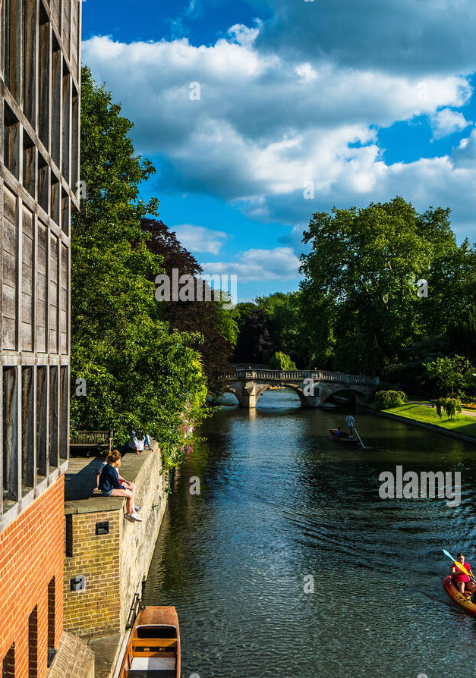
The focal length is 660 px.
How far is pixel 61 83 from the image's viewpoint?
33.2 ft

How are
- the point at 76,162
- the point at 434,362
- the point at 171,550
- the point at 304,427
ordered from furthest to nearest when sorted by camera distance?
the point at 434,362 > the point at 304,427 > the point at 171,550 > the point at 76,162

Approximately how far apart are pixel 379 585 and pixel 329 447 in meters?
24.7

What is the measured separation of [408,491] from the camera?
107 ft

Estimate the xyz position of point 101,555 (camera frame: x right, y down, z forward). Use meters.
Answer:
(-2.63, 4.16, 12.60)

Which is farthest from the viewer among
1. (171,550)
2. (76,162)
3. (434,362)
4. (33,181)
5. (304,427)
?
(434,362)

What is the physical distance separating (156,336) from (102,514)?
27.1 ft

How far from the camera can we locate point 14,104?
6850 mm

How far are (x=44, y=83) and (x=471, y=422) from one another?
48.6 meters

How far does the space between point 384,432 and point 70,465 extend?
1491 inches

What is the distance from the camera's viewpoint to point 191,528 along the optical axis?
25.2m

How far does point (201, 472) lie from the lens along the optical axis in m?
35.8

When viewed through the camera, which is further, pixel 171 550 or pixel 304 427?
pixel 304 427

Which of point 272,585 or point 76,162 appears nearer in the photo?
point 76,162

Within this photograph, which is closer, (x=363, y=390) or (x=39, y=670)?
(x=39, y=670)

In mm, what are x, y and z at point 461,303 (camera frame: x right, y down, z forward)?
(24844, -3988, 75364)

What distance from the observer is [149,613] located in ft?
50.1

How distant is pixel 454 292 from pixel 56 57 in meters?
71.3

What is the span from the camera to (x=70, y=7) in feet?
36.1

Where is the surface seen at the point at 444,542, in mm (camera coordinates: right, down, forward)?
(7337, 7268, 24234)

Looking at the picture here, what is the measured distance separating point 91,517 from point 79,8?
956 cm

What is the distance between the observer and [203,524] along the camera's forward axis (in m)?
25.8

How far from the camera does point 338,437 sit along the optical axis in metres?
46.7
